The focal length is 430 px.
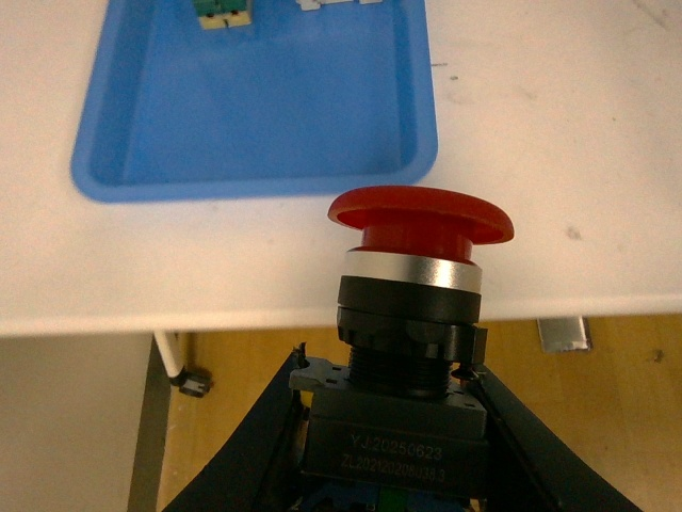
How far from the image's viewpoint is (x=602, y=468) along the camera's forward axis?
0.898 metres

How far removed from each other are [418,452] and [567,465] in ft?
0.075

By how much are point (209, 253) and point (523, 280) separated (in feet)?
0.751

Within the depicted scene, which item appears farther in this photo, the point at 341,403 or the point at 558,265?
the point at 558,265

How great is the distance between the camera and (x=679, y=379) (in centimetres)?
94.5

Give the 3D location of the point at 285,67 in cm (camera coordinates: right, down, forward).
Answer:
(-4.9, -17.0, 37.1)

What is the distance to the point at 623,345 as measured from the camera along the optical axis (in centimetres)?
97.8

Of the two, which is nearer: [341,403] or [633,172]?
[341,403]

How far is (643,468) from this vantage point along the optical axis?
89.0 cm

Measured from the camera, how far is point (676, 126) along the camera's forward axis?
0.324m

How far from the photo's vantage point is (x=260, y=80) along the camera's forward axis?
0.370m

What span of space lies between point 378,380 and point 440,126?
11.82 inches

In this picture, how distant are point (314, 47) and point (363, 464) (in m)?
0.379

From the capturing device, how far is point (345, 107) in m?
0.352

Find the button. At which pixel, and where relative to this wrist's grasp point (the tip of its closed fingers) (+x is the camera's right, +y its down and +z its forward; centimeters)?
(418, 277), offset (0.5, -1.9, -2.6)

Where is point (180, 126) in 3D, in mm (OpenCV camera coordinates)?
(-138, -117, 365)

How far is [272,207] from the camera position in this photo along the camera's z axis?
0.330 meters

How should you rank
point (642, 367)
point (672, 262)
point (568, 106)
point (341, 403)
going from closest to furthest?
point (341, 403) < point (672, 262) < point (568, 106) < point (642, 367)
